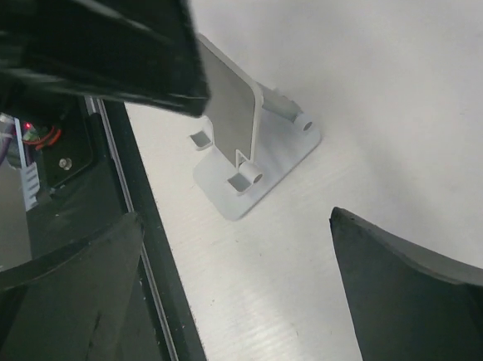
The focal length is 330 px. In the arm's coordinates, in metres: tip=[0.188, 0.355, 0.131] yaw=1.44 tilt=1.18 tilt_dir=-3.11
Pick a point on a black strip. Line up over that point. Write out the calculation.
Black strip: pixel (185, 337)
Going straight down, the gripper lands at: (295, 238)
Error right in the picture ≈ -0.098 m
Error up in the picture ≈ -0.078 m
Picture right, in the arm's axes = (cos(yaw), sin(yaw)) = (cos(1.44), sin(1.44)) = (0.130, 0.991)
Picture up, in the arm's axes = (-sin(yaw), cos(yaw)) = (-0.991, 0.130)
Move = error right · picture right + error up · picture up = -0.098 · (0.130, 0.991) + (-0.078) · (-0.991, 0.130) = (0.065, -0.107) m
Target = tip + move = (0.188, 0.355) + (0.065, -0.107) = (0.253, 0.248) m
Distance to move = √(0.065² + (-0.107)²) = 0.125 m
Lined up before moving (within 0.02 m)? 0.125 ≥ 0.02, so no
